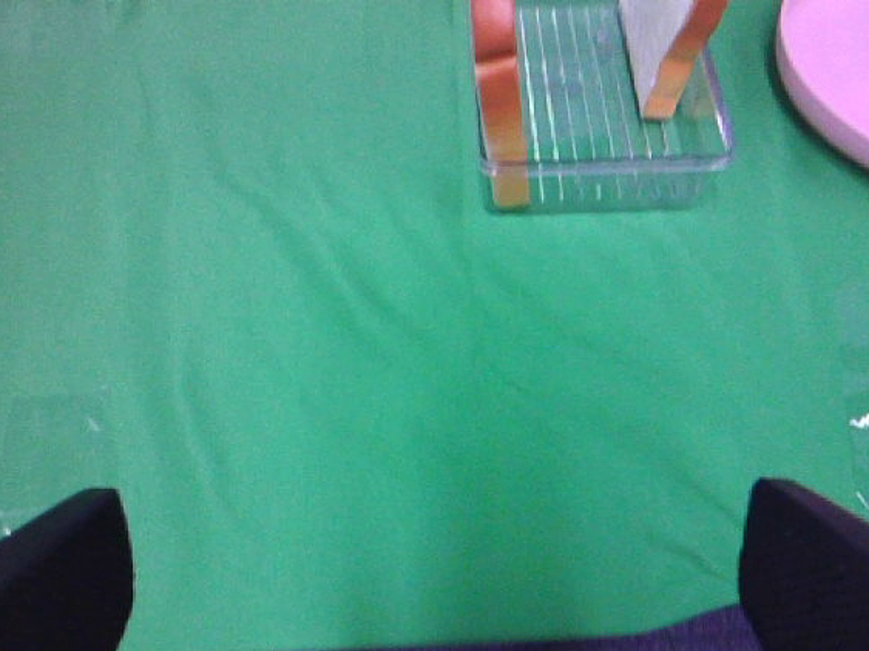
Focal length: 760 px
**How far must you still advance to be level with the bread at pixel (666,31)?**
34.7cm

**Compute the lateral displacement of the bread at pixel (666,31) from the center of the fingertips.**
13.1cm right

